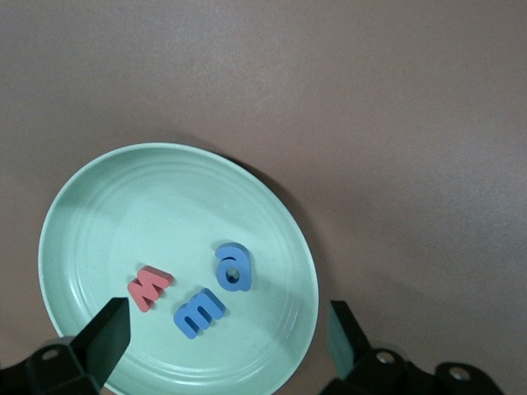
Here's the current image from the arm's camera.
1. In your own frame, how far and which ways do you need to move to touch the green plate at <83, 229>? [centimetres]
11.6 cm to the left, 2.4 cm up, 9.1 cm forward
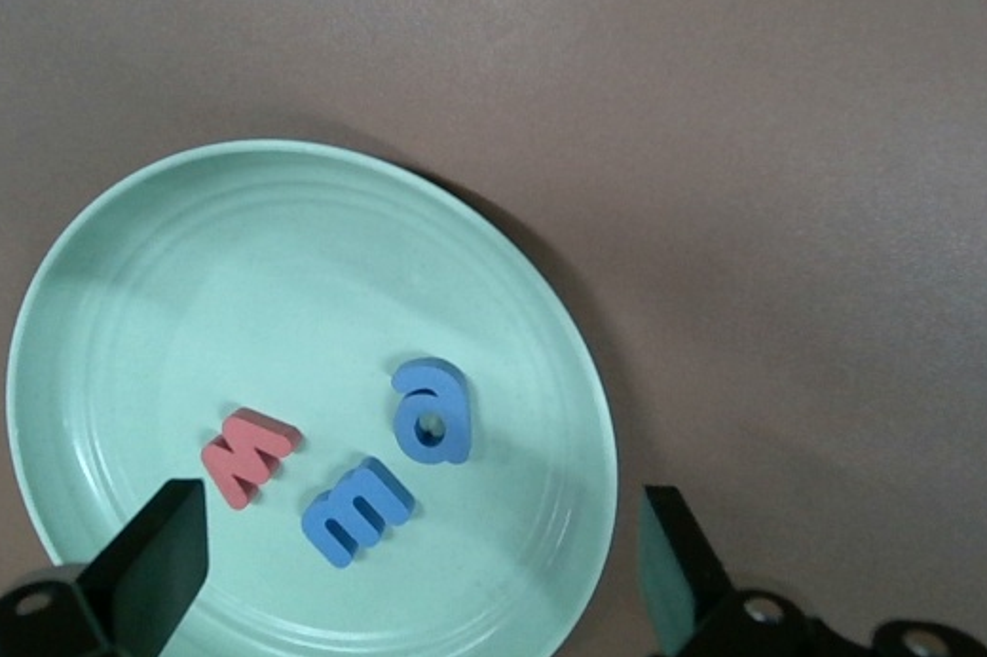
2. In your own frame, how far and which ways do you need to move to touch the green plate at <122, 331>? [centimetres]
11.1 cm to the left, 2.4 cm up, 9.2 cm forward
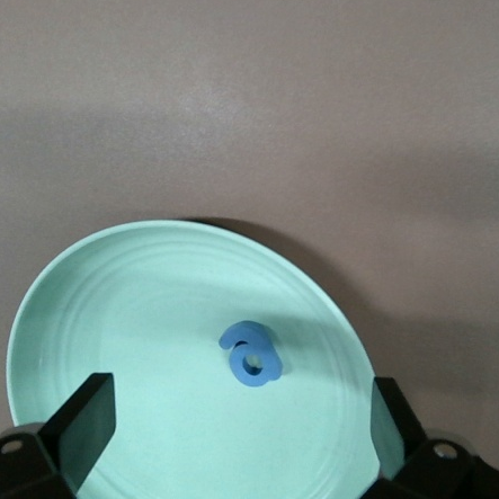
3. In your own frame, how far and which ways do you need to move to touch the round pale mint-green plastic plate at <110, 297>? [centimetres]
7.8 cm to the left, 2.0 cm up, 7.7 cm forward
